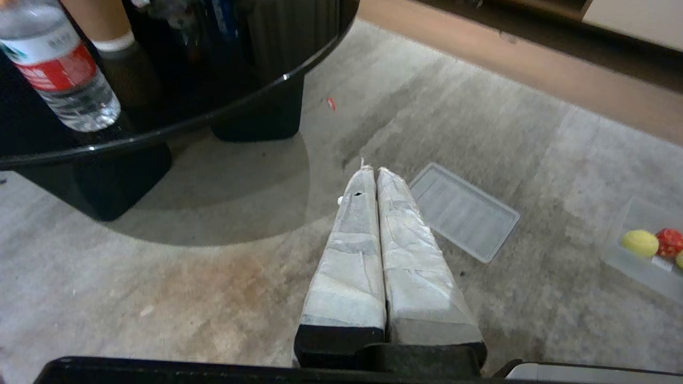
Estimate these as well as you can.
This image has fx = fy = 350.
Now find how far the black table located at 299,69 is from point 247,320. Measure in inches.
Around 19.9 in.
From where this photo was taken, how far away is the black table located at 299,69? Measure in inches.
Around 19.7 in.
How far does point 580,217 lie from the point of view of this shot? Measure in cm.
Maybe 87.6 cm.
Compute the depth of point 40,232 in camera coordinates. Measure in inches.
Depth: 32.4 in.
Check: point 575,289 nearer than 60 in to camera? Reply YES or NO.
YES
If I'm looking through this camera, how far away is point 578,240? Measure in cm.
The depth is 83.4 cm.
